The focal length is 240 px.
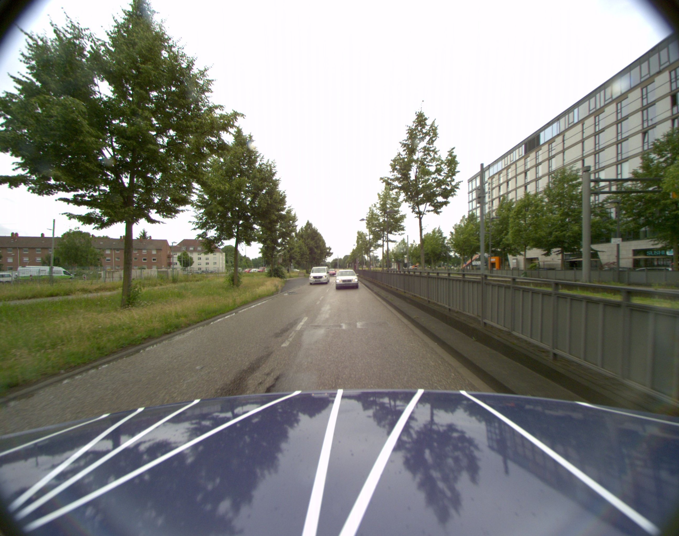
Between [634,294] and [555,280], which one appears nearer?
[634,294]

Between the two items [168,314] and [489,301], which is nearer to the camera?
[489,301]

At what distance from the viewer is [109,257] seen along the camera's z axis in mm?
79577

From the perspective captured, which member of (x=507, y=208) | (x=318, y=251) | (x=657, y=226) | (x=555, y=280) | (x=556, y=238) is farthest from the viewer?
(x=318, y=251)

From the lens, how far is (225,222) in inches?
765

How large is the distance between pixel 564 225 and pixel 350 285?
88.2 ft

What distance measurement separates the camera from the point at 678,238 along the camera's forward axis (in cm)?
1883

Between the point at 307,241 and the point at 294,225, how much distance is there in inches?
968

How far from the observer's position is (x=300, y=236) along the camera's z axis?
5623 cm

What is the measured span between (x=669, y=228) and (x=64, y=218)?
38372mm

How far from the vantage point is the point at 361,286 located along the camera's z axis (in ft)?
69.4

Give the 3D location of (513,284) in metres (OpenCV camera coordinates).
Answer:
(12.12, 0.94, 16.78)

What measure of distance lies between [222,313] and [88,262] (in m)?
80.4

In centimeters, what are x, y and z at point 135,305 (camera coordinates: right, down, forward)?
(-850, 145, 986)

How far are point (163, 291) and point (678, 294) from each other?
25450 mm

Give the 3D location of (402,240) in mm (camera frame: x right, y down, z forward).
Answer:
(15294, -7336, 58958)

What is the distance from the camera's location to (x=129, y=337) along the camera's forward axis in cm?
547

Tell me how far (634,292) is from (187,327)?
55.1 feet

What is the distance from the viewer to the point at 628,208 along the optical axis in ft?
64.9

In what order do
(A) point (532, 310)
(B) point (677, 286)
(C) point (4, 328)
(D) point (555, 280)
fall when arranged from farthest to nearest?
1. (D) point (555, 280)
2. (B) point (677, 286)
3. (C) point (4, 328)
4. (A) point (532, 310)

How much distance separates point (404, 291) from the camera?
32.4 ft

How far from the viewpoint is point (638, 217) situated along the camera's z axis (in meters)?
19.7

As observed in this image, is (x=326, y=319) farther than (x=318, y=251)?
No
